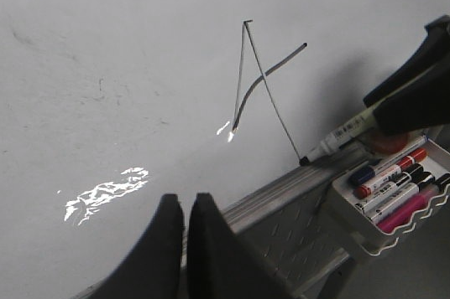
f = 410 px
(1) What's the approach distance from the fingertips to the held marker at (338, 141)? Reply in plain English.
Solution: That'd be 19.6 centimeters.
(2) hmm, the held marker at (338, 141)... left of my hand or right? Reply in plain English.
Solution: Confirmed: right.
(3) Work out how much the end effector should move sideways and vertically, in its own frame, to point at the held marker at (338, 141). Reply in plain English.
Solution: The gripper should go 12.1 centimeters right and 6.8 centimeters down.
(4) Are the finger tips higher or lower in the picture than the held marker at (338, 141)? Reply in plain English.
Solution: The finger tips are lower in the picture.
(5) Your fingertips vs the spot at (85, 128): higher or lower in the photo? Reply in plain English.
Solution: In the photo, the fingertips appear lower than the spot at (85, 128).
